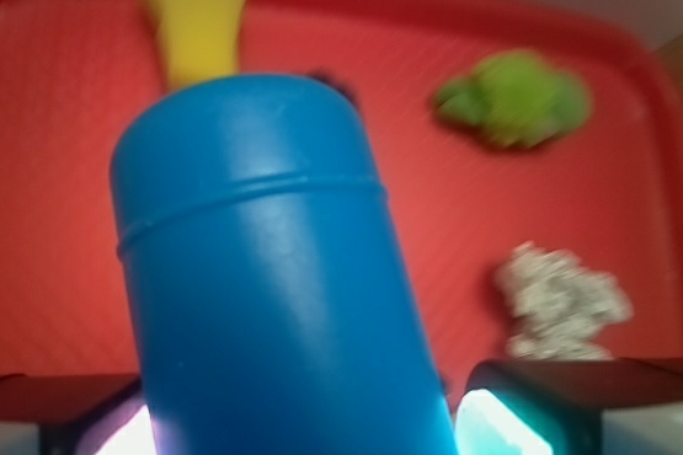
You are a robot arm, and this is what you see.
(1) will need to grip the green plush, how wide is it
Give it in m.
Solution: 0.062m
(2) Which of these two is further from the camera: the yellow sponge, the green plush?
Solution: the green plush
